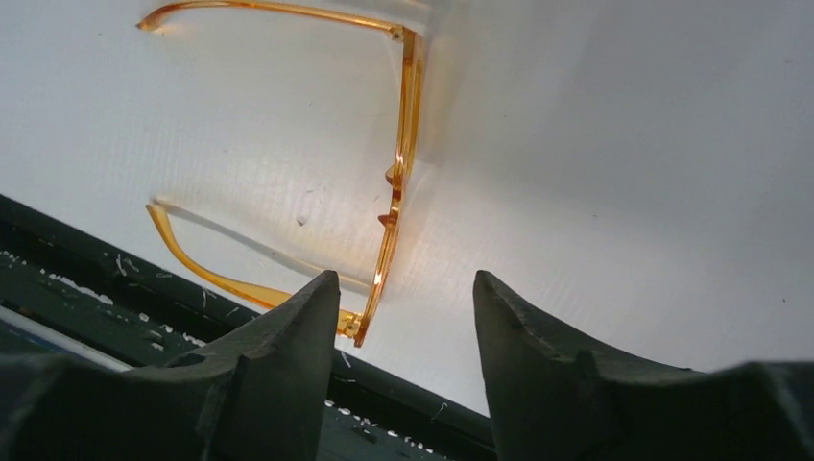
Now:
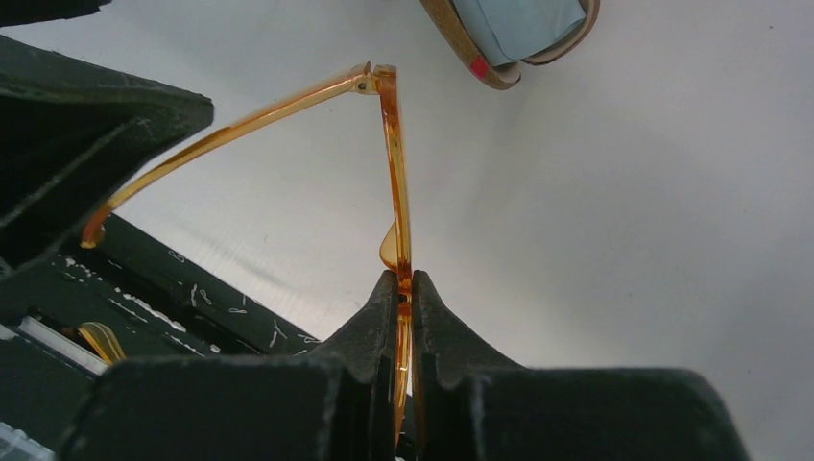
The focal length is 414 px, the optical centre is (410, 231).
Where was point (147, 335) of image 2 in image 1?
[84, 309]
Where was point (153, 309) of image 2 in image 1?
[79, 286]
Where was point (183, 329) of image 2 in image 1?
[111, 302]
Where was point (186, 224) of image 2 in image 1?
[73, 198]
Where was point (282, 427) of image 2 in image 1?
on the gripper
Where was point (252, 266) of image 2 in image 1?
[148, 233]
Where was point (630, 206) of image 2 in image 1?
[584, 86]
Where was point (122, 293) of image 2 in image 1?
[47, 274]
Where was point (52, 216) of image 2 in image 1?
moved
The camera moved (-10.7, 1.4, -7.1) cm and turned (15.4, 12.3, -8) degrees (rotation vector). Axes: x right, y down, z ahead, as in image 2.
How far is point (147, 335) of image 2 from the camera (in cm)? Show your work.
In image 1: (84, 309)
Lens distortion: small
Without the rotation = (84, 309) rotated by (-15.4, -12.3, 8) degrees = (-156, 398)
Shift in x = -156 - 147 = -303 px
Pixels from centre = -156 - 410 = -566 px
Depth = (focal length × move right - pixels from centre × move ahead) / shift = (414 × (-10.7) - (-566) × (-7.1)) / (-303) = (-4429.8 - 4018.6) / (-303) = -8448.4 / (-303) = 27.9 cm
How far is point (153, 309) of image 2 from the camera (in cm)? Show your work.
In image 1: (79, 286)
Lens distortion: small
Without the rotation = (79, 286) rotated by (-15.4, -12.3, 8) degrees = (-150, 365)
Shift in x = -150 - 153 = -303 px
Pixels from centre = -150 - 410 = -560 px
Depth = (focal length × move right - pixels from centre × move ahead) / shift = (414 × (-10.7) - (-560) × (-7.1)) / (-303) = (-4429.8 - 3976) / (-303) = -8405.8 / (-303) = 27.7 cm
